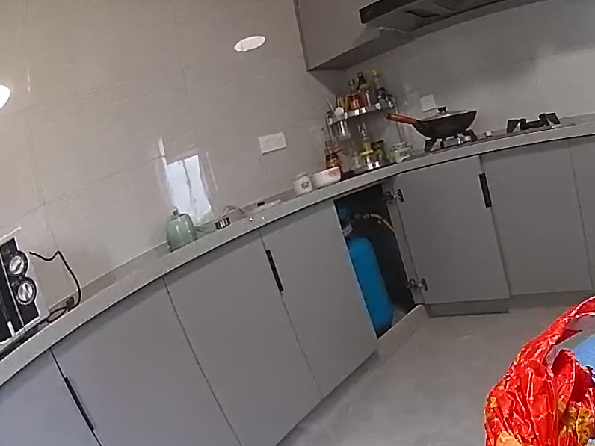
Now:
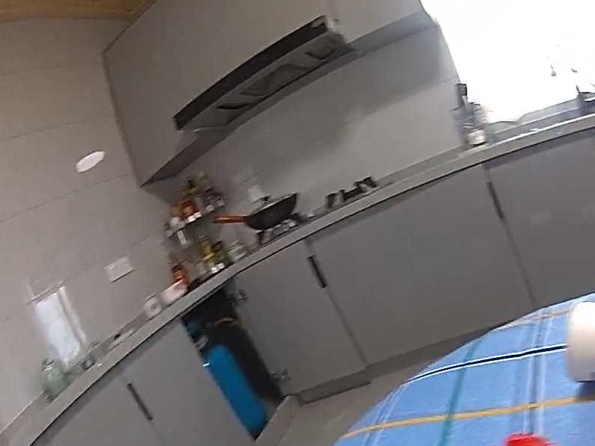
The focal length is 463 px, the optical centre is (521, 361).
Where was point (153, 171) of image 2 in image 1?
[325, 59]
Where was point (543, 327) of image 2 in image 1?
out of view
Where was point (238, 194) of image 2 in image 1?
[408, 100]
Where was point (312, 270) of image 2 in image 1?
[480, 187]
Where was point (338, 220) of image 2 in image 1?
[516, 145]
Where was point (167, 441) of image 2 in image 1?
[291, 316]
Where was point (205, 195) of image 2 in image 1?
[375, 93]
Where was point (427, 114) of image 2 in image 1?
out of view
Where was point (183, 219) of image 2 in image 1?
[348, 110]
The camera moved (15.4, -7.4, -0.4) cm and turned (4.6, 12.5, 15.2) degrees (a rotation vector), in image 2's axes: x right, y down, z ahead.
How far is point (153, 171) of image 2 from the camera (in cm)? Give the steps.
Match in image 1: (325, 59)
Lens distortion: too large to triangulate
Depth ≈ 172.2 cm
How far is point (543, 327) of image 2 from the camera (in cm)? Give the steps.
Match in image 1: out of view, so can't triangulate
Depth ≈ 49.6 cm
